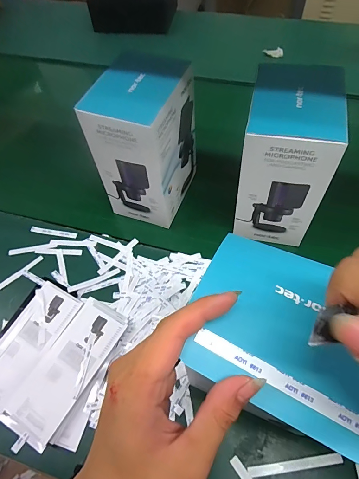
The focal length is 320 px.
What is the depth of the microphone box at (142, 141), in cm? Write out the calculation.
Opposite edges: (134, 53), (134, 219)
Physical size ≈ 27.8 cm
Size in pixels = 219 − 53 = 166 px
Distance = focal length × physical size / size in pixels = 320 × 27.8 / 166 = 53.6 cm
